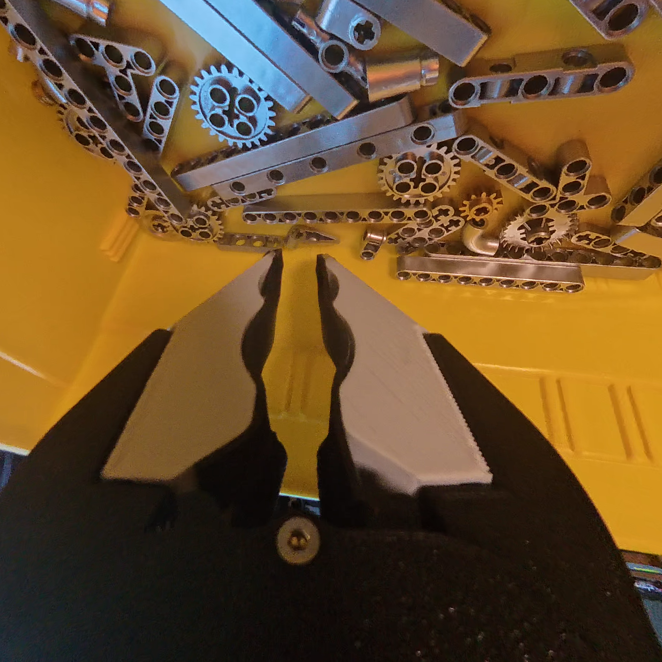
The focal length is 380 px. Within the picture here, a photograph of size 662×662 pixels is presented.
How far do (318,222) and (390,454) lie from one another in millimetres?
110

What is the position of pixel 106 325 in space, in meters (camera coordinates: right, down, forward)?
(-0.097, -0.004, 0.155)

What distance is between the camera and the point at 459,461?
0.233ft

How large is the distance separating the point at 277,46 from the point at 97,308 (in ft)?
0.403

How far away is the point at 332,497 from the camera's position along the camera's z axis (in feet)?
0.402

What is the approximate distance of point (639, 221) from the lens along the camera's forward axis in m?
0.129

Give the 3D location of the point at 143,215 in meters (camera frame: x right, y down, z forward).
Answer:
(-0.081, -0.051, 0.153)

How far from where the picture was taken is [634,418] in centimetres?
14.3

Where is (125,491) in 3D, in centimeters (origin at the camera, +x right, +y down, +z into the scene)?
(-3.4, 2.5, 6.2)

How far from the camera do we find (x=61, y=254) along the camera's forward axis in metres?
0.128

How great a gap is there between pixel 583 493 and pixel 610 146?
0.101 meters

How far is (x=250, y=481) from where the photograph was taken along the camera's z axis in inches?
3.02

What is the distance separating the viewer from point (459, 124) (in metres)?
0.101

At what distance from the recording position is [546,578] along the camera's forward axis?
5.7 cm

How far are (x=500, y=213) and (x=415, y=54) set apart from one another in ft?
0.228

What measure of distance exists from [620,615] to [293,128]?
0.125 m

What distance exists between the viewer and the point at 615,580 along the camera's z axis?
5.8cm

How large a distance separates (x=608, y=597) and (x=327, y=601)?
1.48 inches
